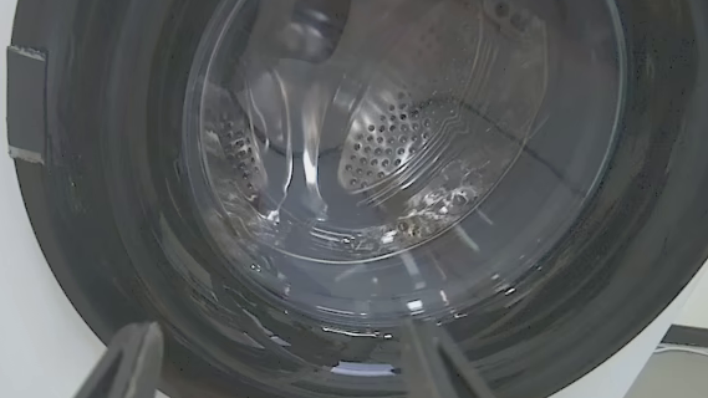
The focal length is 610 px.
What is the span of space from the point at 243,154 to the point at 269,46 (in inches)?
2.91

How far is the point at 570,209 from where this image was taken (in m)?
0.462

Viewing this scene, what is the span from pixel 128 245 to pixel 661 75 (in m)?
0.361

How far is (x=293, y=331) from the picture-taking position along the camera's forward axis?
442mm

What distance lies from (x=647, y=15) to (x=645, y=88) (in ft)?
0.159

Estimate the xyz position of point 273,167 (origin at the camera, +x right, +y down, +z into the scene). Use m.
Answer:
(-0.058, -0.022, 0.427)

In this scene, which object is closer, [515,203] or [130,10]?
[130,10]

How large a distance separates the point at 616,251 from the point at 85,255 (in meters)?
0.373

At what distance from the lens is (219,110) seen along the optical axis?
0.390 metres

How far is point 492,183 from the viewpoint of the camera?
1.543 ft

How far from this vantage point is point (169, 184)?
0.386m

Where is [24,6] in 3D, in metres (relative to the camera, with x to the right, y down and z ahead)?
(-0.176, -0.103, 0.311)

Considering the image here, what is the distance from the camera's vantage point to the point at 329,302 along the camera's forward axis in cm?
45.5

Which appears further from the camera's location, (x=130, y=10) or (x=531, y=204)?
(x=531, y=204)

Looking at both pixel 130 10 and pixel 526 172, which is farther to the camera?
pixel 526 172

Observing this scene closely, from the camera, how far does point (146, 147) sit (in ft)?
1.206

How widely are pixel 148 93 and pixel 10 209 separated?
0.121 m

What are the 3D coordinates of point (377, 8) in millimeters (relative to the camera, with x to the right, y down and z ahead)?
(13, -120, 397)

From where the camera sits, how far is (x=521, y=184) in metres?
0.467

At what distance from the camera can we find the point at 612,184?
1.475 feet

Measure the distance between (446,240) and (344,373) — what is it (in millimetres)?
130
